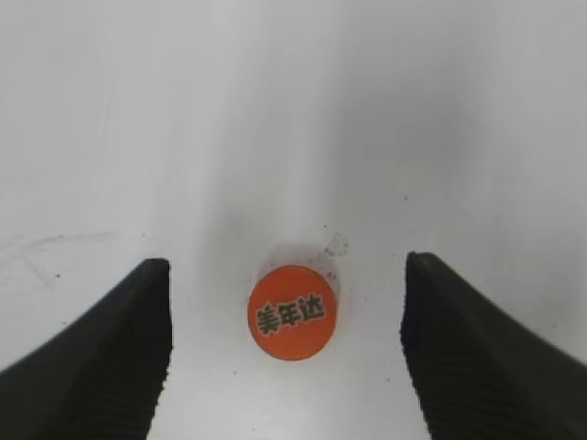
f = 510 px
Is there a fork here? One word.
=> No
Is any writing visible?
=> Yes, Chinese characters.
Next, the distance between the spot at pixel (222,184) and the cap at (289,313).
=> 0.048 m
Quick one: depth of the cap at (289,313)?
=> 0.155 m
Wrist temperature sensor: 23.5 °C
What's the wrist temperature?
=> The wrist temperature is 23.5 °C.
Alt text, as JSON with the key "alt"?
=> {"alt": "A round orange cap printed with 美年达, seen against a pale surface between two dark gripper fingers."}
